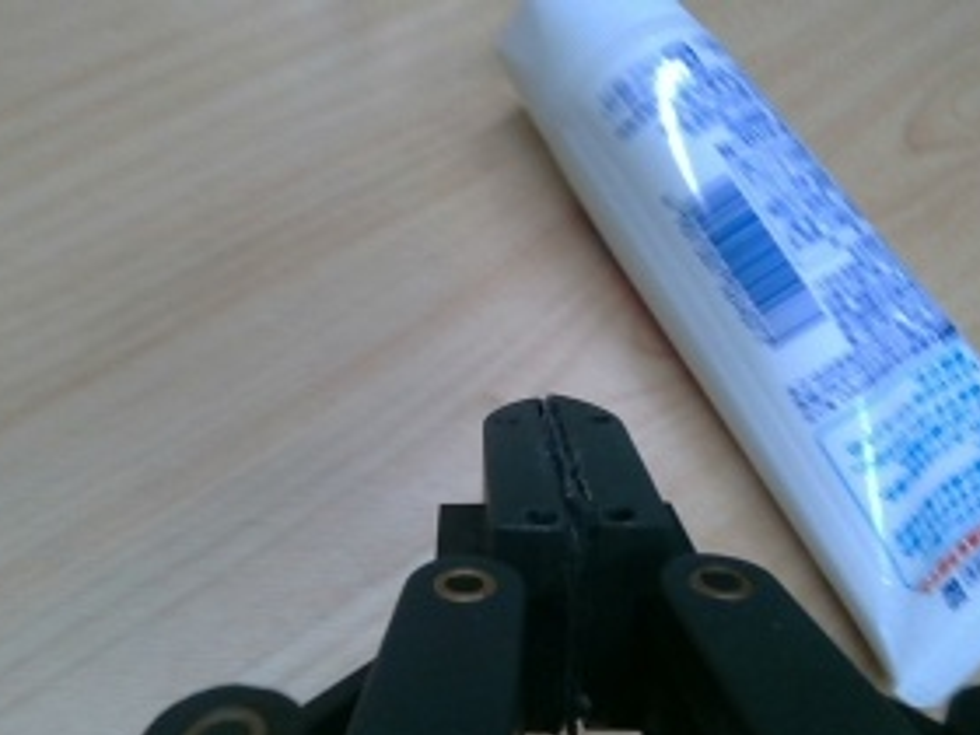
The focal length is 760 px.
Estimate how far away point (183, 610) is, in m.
0.133
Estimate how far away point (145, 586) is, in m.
0.134
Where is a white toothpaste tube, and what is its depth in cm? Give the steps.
Location: (953, 523)
Opposite edges: (701, 379), (876, 233)
Size in pixels = sqrt((876 - 701)**2 + (379 - 233)**2) = 228 px
True size ~ 4.3 cm
Distance = focal length * true size / size in pixels = 760 * 4.3 / 228 = 14.3 cm
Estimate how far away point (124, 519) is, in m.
0.139
